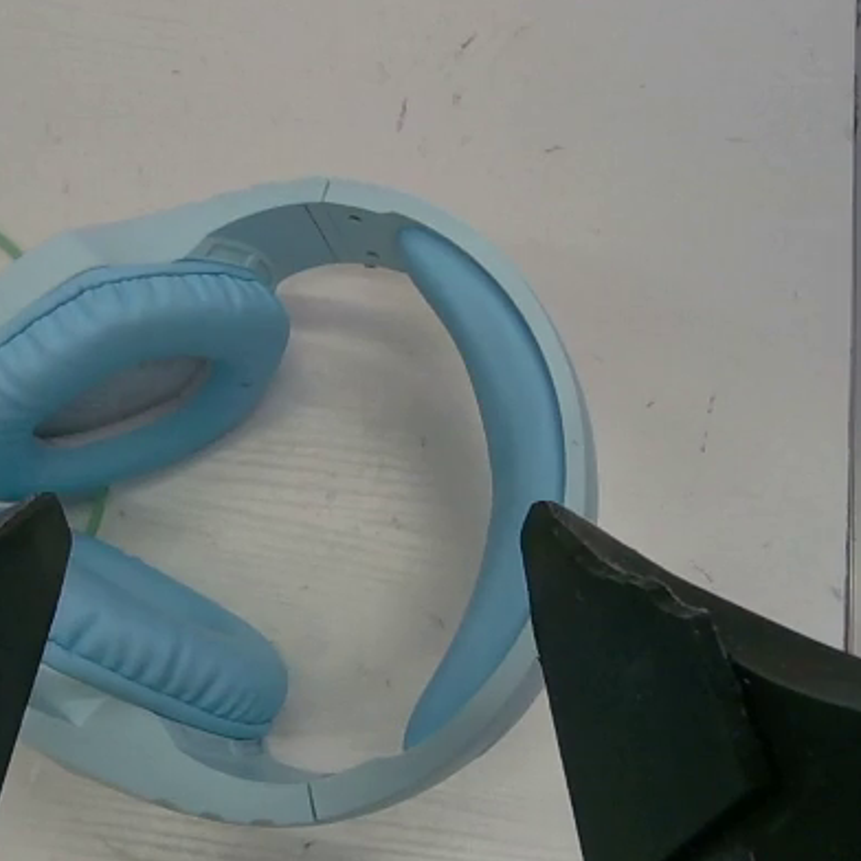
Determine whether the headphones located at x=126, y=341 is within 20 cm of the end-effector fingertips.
yes
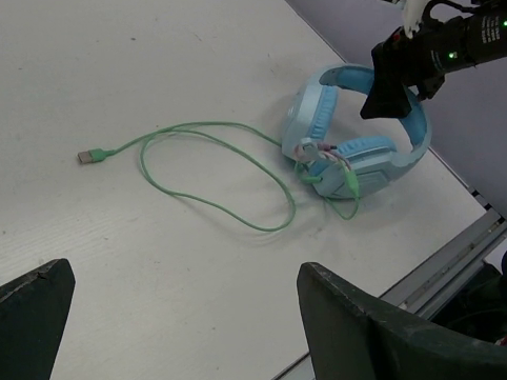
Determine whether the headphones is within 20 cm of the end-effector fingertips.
no
